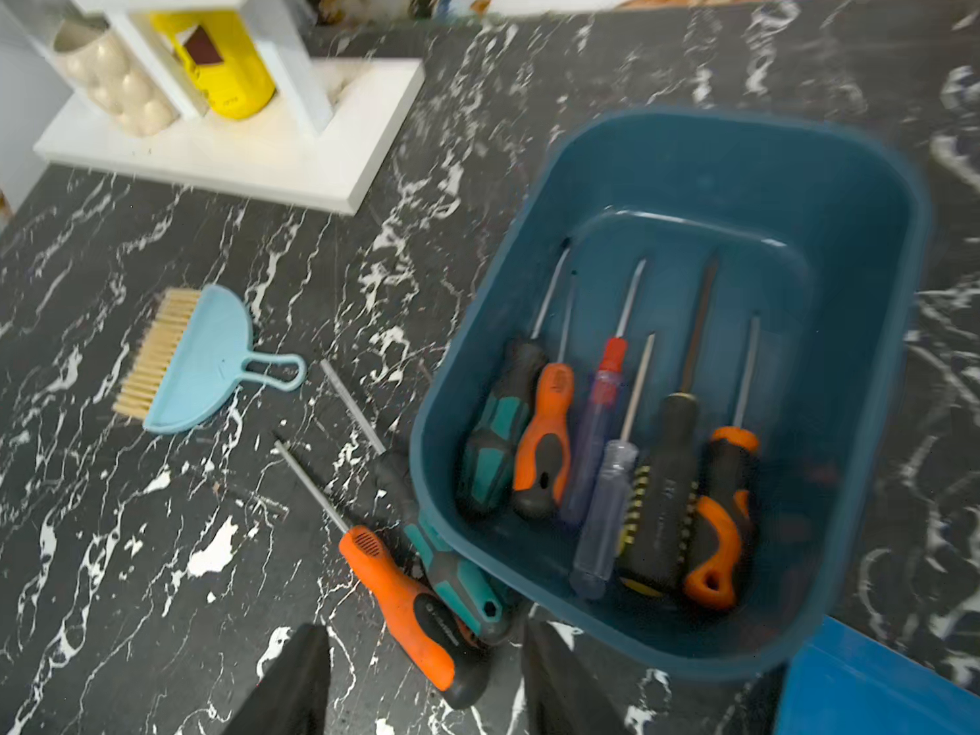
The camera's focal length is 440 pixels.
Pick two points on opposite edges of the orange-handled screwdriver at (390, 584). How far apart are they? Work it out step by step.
Real size: about 18.9 cm
Edge pixels: (275, 444), (481, 694)
Size in pixels = sqrt((481 - 275)^2 + (694 - 444)^2) = 324 px
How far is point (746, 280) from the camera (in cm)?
25.9
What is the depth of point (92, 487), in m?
0.345
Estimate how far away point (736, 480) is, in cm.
20.9
